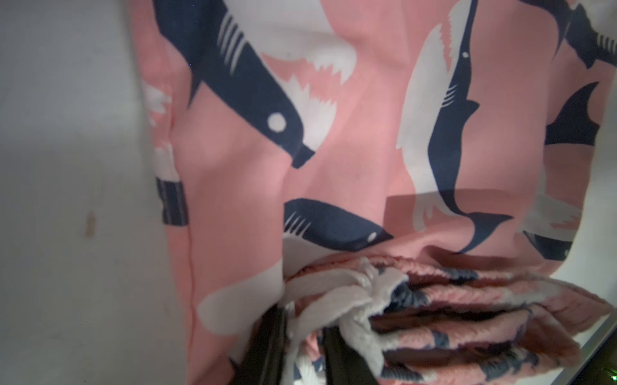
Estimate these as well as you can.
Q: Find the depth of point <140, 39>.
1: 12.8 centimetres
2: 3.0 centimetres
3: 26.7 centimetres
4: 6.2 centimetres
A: 4
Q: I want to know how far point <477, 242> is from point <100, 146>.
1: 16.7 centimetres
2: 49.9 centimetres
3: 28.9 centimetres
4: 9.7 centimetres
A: 1
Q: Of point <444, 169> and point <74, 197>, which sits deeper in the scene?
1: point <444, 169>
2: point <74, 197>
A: 1
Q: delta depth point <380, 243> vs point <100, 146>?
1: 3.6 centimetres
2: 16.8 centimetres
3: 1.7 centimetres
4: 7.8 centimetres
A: 1
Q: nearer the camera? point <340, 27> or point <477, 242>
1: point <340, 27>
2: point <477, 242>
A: 1
